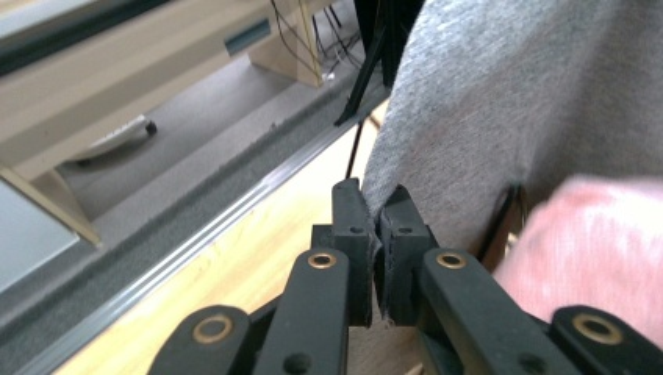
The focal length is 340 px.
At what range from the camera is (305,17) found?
4.709 feet

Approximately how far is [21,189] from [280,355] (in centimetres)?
131.3

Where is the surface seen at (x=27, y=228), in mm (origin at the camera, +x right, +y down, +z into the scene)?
(-938, 127, 1036)

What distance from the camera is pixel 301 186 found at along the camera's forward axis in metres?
0.41

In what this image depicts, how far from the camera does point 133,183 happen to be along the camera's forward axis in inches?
55.39

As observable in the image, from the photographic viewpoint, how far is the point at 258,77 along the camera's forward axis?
1805 mm

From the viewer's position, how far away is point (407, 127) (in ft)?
0.28

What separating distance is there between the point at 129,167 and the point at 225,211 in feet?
1.98

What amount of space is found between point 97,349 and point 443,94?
38.7cm

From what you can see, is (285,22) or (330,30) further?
(330,30)

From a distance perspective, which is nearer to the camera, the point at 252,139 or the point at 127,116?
the point at 127,116

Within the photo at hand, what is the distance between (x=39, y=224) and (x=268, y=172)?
2.424 feet

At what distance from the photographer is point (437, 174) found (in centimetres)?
10.2

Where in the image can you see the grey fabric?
(501, 100)

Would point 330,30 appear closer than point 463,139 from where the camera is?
No

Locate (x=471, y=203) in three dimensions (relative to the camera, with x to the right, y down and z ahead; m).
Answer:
(0.051, 0.006, 0.123)

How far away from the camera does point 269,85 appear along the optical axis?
5.680 ft

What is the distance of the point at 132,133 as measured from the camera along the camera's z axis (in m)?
1.54

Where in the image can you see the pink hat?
(594, 241)
